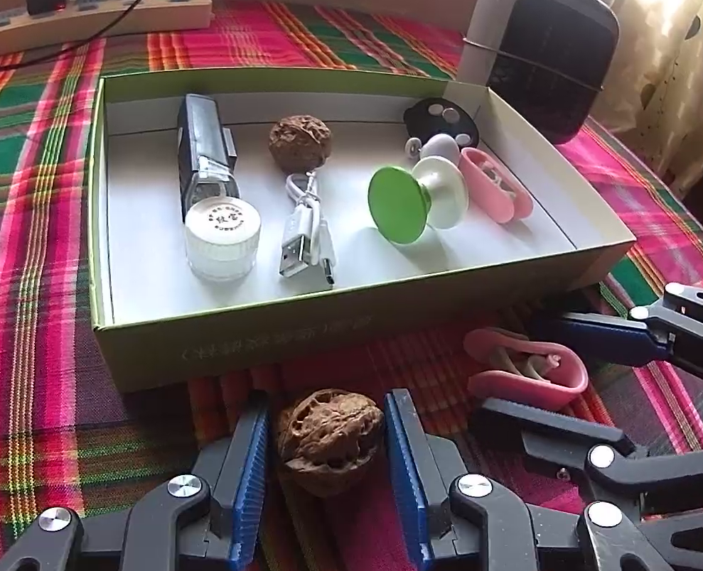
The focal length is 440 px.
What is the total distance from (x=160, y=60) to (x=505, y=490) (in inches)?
12.72

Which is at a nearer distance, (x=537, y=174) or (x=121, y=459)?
(x=121, y=459)

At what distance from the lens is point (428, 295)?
0.14m

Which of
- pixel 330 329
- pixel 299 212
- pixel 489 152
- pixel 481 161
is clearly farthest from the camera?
pixel 489 152

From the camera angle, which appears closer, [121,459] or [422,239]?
[121,459]

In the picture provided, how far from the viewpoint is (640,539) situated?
5.6cm

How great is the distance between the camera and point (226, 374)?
13.0cm

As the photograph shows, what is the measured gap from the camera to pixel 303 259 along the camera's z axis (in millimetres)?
155

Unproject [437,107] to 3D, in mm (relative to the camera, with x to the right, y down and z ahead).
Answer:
(52, -106, 243)

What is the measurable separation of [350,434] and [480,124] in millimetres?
249

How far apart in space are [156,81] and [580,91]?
0.941 feet

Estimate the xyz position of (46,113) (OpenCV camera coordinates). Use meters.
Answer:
(-0.177, -0.102, 0.197)

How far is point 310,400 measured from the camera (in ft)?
0.35

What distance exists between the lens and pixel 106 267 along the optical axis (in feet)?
0.44

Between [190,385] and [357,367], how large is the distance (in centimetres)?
5.5

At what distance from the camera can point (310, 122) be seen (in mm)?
192

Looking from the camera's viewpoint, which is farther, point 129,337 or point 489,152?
point 489,152

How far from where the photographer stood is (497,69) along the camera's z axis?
265mm

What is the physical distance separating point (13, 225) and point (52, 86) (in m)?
0.14

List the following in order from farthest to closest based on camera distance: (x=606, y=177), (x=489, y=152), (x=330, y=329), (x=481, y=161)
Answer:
(x=606, y=177) → (x=489, y=152) → (x=481, y=161) → (x=330, y=329)

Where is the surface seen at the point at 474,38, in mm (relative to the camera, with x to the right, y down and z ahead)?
(88, -171, 262)

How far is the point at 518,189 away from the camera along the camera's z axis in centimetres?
22.1

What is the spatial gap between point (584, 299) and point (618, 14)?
27.71 inches
